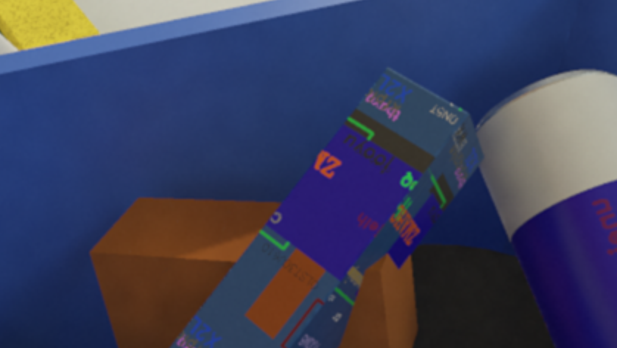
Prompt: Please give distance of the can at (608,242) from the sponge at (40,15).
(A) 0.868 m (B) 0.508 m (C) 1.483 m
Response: B

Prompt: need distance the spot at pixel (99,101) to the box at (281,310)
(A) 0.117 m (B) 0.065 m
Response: A

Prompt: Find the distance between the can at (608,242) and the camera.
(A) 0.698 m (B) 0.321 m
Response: B

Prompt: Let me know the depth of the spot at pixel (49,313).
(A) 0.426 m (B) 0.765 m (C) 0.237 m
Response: A

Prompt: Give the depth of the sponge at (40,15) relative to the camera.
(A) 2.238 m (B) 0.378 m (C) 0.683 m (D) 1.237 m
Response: C

